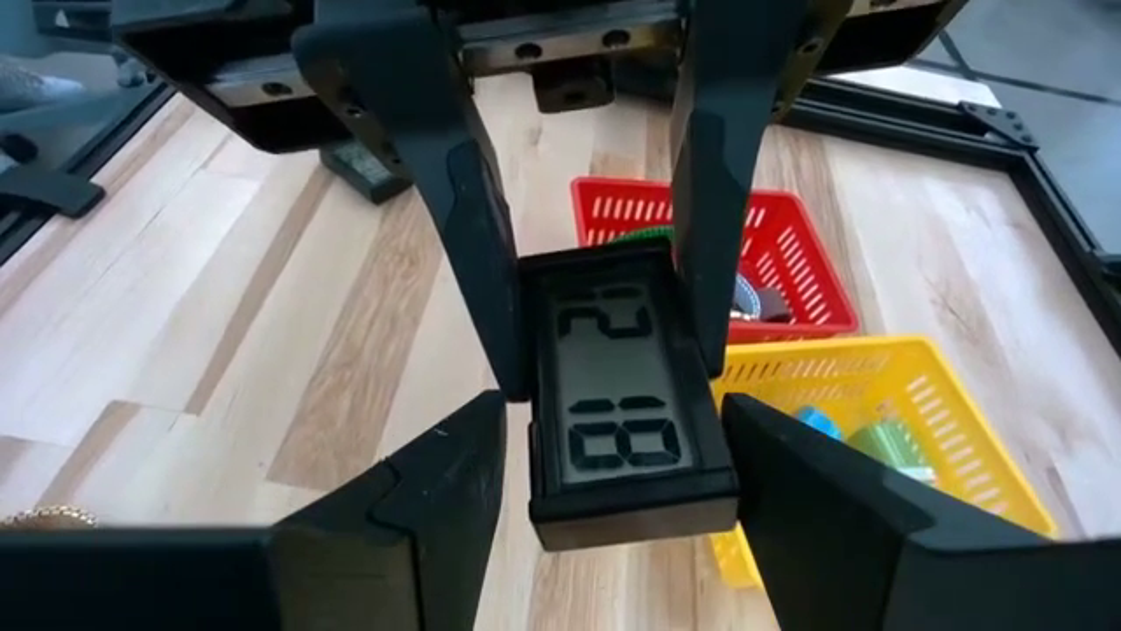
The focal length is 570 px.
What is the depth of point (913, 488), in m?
0.07
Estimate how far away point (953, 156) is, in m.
0.54
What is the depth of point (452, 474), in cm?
7.2
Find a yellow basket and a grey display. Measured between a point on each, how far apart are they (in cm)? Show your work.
Yellow basket: pixel (866, 377), depth ≈ 32.5 cm
Grey display: pixel (624, 435), depth ≈ 10.1 cm
Difference across the image ≈ 16.5 cm
Depth difference = 32.5 − 10.1 = 22.4 cm
Straight-line distance = √(difference across the image² + depth difference²) = √(16.5² + 22.4²) = 27.8 cm
